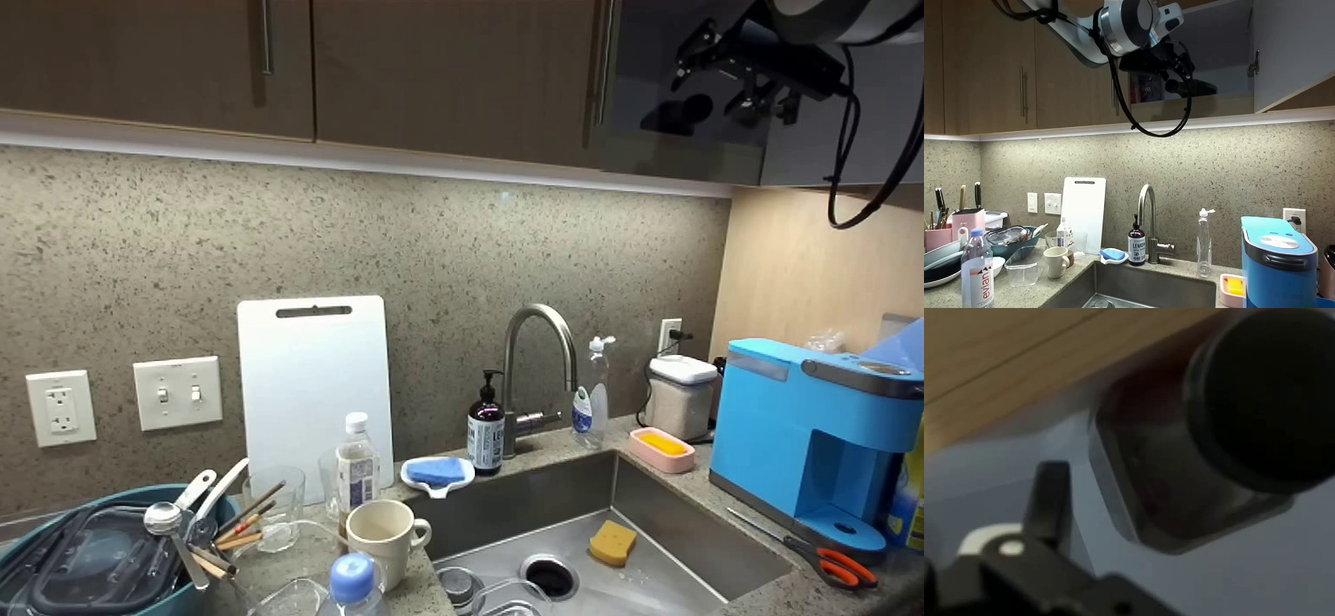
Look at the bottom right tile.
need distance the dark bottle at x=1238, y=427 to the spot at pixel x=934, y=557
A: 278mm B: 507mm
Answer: A
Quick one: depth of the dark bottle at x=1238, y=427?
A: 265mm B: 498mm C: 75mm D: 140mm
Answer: D
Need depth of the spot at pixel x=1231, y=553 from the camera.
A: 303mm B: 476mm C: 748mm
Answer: B
